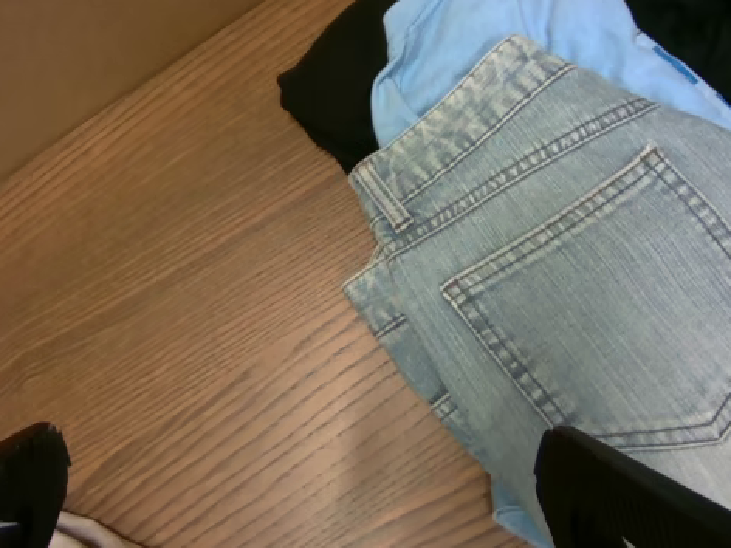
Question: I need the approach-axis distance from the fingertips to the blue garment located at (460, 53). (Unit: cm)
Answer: 26.2cm.

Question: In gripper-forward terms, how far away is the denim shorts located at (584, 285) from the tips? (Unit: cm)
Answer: 15.7cm.

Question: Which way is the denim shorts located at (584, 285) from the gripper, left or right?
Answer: Right.

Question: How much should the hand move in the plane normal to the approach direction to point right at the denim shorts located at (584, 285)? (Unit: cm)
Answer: Right: 14.3cm; down: 4.3cm.

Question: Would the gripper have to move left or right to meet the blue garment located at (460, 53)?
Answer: Right.

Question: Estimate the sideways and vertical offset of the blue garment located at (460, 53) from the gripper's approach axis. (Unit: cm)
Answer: Right: 9.6cm; up: 6.3cm.

